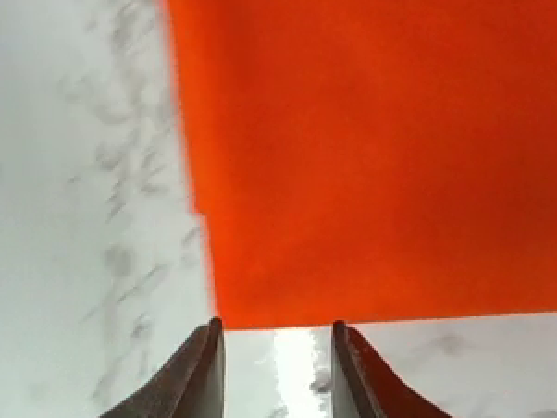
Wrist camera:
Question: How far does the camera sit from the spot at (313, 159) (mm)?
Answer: 210 mm.

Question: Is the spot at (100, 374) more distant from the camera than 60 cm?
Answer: No.

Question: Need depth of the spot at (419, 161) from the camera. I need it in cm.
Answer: 20.1 cm.

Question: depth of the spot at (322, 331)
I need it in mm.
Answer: 269 mm.

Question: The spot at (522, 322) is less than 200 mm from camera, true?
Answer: No.

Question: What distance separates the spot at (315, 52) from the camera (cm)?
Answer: 20.5 cm.

